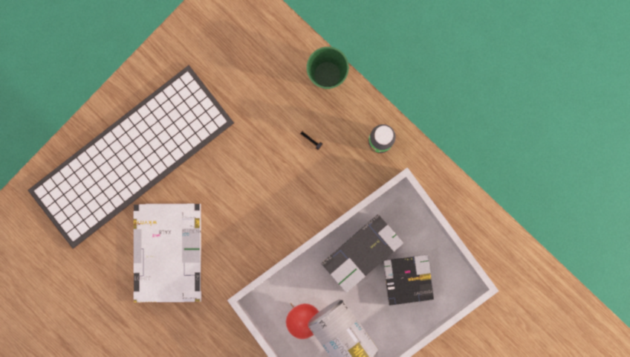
**Question:** Guess how far the box seen at (408, 280) is from the lens. Use centimetres. A rough figure will do. Spell it out.
**Answer:** two hundred thirty-three centimetres

**Question:** camera to the spot at pixel (156, 246) distance pls
Use centimetres. A rough figure will do. Spell it out.
**Answer:** two hundred thirty-five centimetres

**Question:** Tell me how far into the scene the book seen at (167, 253) sits, measured from the camera. Use centimetres. A rough figure will do. Spell it out.
**Answer:** two hundred thirty-five centimetres

**Question:** Depth to the spot at pixel (254, 283), please. Use centimetres. A rough figure will do. Spell it out.
**Answer:** two hundred twenty-nine centimetres

**Question:** How far away does the spot at pixel (299, 251) sit from the point where this was shot in centimetres? A rough figure will do. Spell it out.
**Answer:** two hundred twenty-nine centimetres

**Question:** What's the camera's distance to the bottle seen at (382, 138) in centimetres? A rough figure will do. Spell it out.
**Answer:** two hundred twenty-five centimetres

